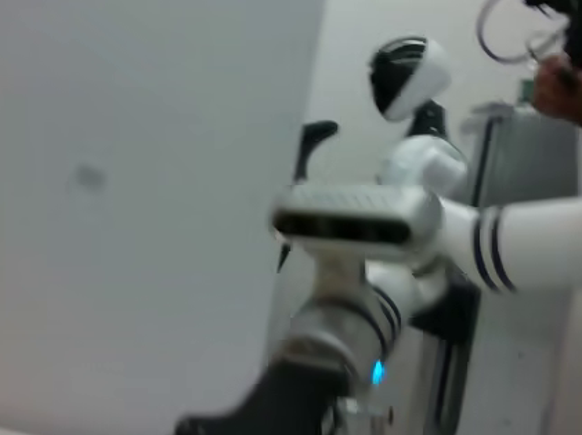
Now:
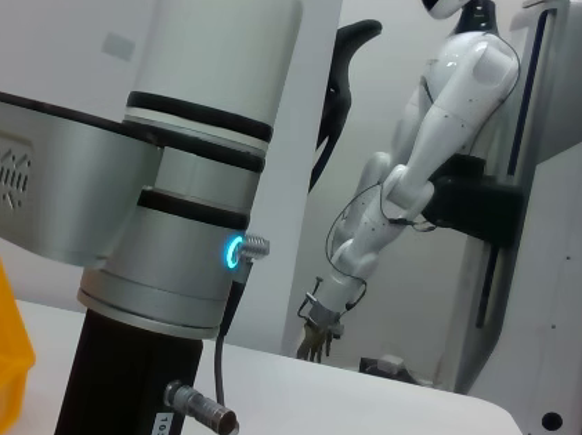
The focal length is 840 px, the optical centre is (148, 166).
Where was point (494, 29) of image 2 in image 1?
[444, 133]
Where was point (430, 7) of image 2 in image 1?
[383, 110]
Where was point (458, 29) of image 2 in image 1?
[410, 132]
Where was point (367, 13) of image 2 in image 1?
[324, 110]
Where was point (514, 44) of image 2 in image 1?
[463, 149]
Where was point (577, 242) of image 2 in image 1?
[528, 340]
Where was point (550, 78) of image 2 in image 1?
[498, 181]
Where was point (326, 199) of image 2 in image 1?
[287, 290]
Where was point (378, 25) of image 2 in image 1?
[335, 126]
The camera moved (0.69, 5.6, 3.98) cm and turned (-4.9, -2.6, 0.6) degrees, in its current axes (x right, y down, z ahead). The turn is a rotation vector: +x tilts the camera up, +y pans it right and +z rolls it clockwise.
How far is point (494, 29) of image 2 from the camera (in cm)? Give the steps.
In image 1: (444, 133)
Lens distortion: small
Without the rotation = (444, 133) rotated by (4.9, 2.6, -0.6) degrees = (489, 56)
Disparity in y = 56 - 29 = 27 px
Pixels from centre = 56 - 166 = -110 px
Depth = (focal length × move down - pixels from centre × move ahead) / disparity = (840 × 5.6 - (-110) × 3.98) / 27 = (4704 - (-437.8)) / 27 = 5141.8 / 27 = 190.4 cm
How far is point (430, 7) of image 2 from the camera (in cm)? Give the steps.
In image 1: (383, 110)
Lens distortion: small
Without the rotation = (383, 110) rotated by (4.9, 2.6, -0.6) degrees = (426, 33)
Disparity in y = 33 - 7 = 26 px
Pixels from centre = 33 - 166 = -133 px
Depth = (focal length × move down - pixels from centre × move ahead) / disparity = (840 × 5.6 - (-133) × 3.98) / 26 = (4704 - (-529.34)) / 26 = 5233.34 / 26 = 201.3 cm
